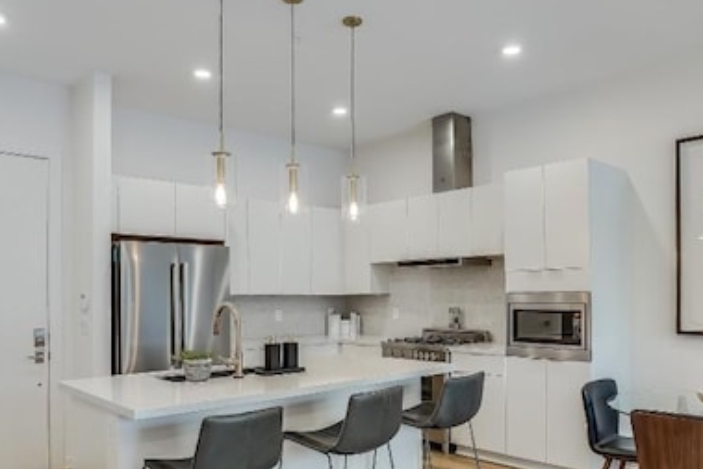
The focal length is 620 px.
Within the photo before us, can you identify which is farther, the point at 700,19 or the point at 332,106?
the point at 332,106

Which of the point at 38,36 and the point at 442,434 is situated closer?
the point at 38,36

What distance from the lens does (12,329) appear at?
179 inches

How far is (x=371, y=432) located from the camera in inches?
113

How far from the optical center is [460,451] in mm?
4965

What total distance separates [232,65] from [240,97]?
0.69m

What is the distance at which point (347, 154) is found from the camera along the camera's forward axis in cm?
707

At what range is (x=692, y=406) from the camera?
9.93ft

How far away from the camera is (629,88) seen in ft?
15.2

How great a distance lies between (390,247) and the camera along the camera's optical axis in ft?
19.5

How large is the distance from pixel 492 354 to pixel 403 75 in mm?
2234

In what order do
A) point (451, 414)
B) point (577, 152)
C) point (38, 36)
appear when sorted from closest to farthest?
point (451, 414) → point (38, 36) → point (577, 152)

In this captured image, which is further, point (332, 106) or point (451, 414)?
point (332, 106)

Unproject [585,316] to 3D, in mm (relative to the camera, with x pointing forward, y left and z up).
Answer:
(4196, -1623, -570)

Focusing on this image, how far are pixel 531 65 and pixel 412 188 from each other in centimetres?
204

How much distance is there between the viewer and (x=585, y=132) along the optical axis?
16.1 ft

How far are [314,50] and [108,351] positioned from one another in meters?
2.60

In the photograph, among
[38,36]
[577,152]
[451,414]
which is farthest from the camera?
[577,152]

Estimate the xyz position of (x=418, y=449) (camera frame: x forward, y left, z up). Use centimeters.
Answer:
(385, -43, -138)

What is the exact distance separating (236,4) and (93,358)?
105 inches

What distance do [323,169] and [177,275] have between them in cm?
250

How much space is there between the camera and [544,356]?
442 cm

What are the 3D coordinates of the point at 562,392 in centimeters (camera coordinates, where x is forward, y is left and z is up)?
(428, -151, -113)
